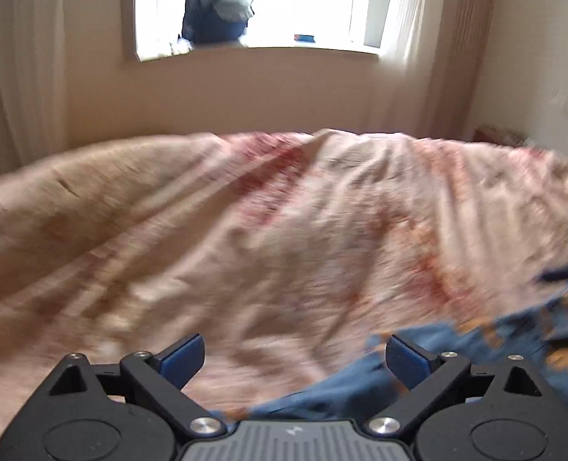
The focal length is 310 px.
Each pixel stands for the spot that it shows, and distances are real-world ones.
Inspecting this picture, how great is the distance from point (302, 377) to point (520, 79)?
1740 mm

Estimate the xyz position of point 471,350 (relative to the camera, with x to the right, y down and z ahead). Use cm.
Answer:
(15.2, 9.3, 20.0)

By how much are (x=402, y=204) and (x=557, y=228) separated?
1.011 feet

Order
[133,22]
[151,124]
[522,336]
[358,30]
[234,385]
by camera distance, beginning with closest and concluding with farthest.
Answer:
[234,385] → [522,336] → [133,22] → [151,124] → [358,30]

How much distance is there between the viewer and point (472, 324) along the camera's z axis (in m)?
0.219

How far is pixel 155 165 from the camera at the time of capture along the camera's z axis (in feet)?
1.033

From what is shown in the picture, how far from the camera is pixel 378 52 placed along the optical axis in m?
1.414

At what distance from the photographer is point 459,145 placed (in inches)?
18.86

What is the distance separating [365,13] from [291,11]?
1.644ft

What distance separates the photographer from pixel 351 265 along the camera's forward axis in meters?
0.265

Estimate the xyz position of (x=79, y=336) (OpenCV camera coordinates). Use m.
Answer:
(-0.161, 0.077, 0.190)

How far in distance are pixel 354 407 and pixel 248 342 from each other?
88 millimetres

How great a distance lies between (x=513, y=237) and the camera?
1.049 ft

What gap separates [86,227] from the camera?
24.9 cm

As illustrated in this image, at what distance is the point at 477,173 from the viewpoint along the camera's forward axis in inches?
16.33

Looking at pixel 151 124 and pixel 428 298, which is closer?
pixel 428 298

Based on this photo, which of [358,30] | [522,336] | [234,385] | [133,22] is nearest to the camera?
[234,385]

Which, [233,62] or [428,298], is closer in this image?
[428,298]

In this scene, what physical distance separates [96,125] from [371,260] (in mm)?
1534

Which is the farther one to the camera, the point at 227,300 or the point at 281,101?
the point at 281,101

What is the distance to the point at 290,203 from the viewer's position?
300mm

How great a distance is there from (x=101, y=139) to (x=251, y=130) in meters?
0.788

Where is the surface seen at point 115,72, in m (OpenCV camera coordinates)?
(-0.788, -0.764, 1.150)
